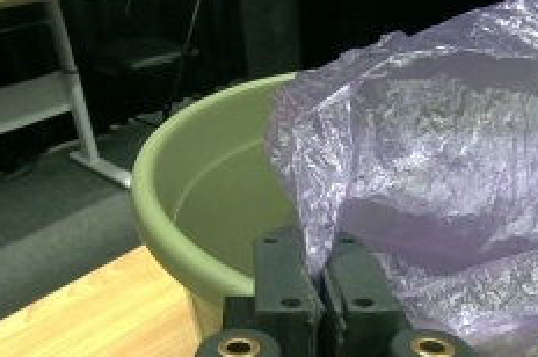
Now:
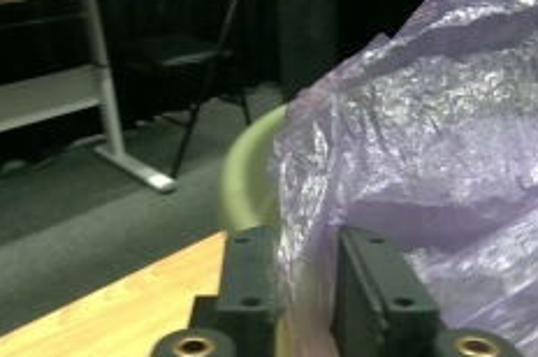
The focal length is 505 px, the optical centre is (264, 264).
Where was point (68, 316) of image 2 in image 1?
[33, 313]
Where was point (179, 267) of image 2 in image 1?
[140, 261]
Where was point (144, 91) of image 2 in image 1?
[115, 94]
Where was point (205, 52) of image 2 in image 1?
[173, 52]
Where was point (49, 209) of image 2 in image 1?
[27, 218]
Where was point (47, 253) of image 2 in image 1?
[27, 261]
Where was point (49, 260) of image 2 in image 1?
[30, 268]
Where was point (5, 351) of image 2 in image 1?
out of view
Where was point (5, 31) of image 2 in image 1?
out of view
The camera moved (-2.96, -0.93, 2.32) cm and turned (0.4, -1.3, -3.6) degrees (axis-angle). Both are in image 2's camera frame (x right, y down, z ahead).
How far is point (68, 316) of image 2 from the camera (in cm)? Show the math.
In image 1: (33, 313)
Lens distortion: small
With the camera's turn undone = (33, 313) rotated by (-0.4, 1.3, 3.6) degrees = (44, 302)
Shift in x = 44 − 68 = -24 px
Pixels from centre = 44 − 264 = -220 px
Depth = (focal length × move right − pixels from centre × move ahead) / shift = (505 × (-2.96) − (-220) × 2.32) / (-24) = (-1494.8 − (-510.4)) / (-24) = -984.4 / (-24) = 41.0 cm
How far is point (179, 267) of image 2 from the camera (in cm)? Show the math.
In image 1: (140, 261)
Lens distortion: small
With the camera's turn undone = (140, 261) rotated by (-0.4, 1.3, 3.6) degrees = (152, 257)
Shift in x = 152 − 179 = -27 px
Pixels from centre = 152 − 264 = -112 px
Depth = (focal length × move right − pixels from centre × move ahead) / shift = (505 × (-2.96) − (-112) × 2.32) / (-27) = (-1494.8 − (-259.84)) / (-27) = -1234.96 / (-27) = 45.7 cm
